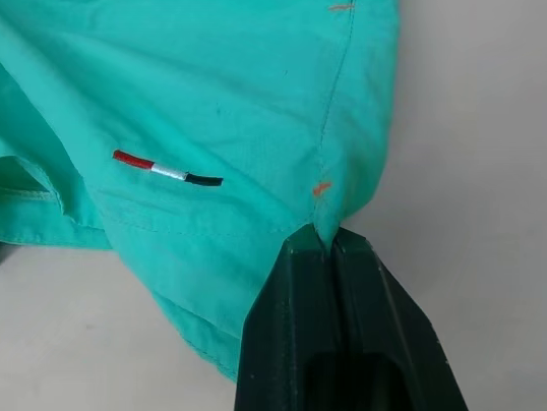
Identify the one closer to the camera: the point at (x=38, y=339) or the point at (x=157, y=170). The point at (x=157, y=170) is nearer the lens.
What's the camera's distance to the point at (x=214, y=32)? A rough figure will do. Roughly 16 centimeters.
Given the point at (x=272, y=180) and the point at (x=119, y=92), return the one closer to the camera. Looks like the point at (x=272, y=180).
